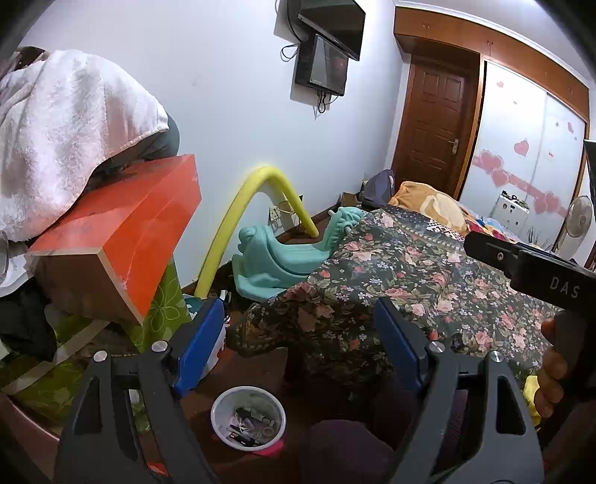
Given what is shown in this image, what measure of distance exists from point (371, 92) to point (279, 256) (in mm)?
1761

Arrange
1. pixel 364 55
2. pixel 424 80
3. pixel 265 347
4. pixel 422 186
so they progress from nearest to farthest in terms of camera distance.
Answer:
pixel 265 347
pixel 422 186
pixel 364 55
pixel 424 80

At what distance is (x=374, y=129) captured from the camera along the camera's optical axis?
2085mm

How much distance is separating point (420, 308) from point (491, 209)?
2.235 meters

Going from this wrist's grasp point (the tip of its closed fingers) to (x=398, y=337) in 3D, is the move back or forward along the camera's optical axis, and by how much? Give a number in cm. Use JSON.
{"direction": "back", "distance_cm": 4.7}

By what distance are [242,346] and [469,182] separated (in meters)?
2.438

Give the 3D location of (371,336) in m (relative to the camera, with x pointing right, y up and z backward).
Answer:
(0.145, -0.191, -0.411)

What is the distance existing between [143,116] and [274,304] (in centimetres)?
41.8

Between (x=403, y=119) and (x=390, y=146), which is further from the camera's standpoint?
(x=390, y=146)

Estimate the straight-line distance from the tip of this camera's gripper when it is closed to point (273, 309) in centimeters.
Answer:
35.7

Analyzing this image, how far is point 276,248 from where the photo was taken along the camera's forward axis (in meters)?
0.928

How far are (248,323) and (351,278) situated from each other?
251 millimetres

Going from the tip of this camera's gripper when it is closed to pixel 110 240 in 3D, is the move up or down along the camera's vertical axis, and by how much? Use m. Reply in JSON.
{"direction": "up", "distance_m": 0.034}

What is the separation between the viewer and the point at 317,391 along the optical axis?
0.677m

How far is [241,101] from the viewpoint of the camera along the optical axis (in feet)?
2.522

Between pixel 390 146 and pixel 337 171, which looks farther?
pixel 390 146

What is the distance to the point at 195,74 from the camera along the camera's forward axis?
21.87 inches

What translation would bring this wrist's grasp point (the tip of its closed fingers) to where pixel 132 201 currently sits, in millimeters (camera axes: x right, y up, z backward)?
(-170, 75, -58)

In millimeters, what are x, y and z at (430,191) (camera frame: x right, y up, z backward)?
(594, 218, -893)

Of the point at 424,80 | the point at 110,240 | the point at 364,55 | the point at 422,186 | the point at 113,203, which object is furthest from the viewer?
the point at 424,80

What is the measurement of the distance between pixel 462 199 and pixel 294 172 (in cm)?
183.7

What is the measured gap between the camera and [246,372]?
708mm

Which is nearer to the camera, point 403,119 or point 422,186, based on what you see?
point 422,186

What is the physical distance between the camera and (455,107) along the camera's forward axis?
200.5 centimetres

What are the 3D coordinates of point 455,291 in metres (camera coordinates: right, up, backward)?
(0.427, -0.140, -0.504)

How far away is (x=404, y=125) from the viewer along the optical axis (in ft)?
8.283

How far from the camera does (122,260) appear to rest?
152mm
